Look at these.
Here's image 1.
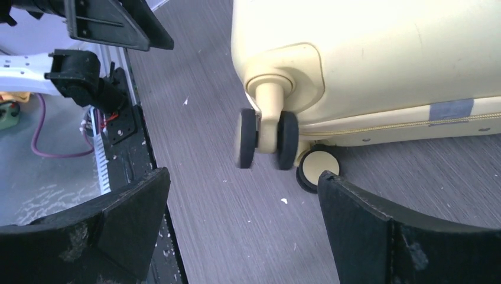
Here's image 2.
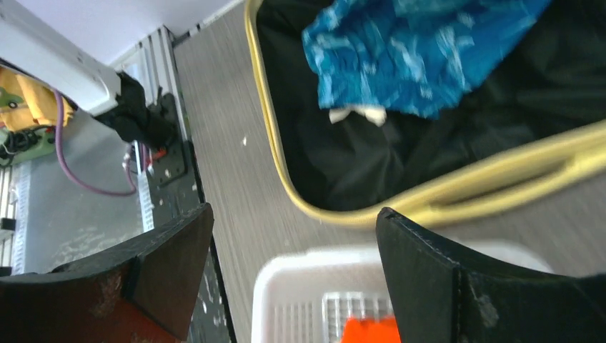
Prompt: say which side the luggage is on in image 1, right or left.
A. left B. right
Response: B

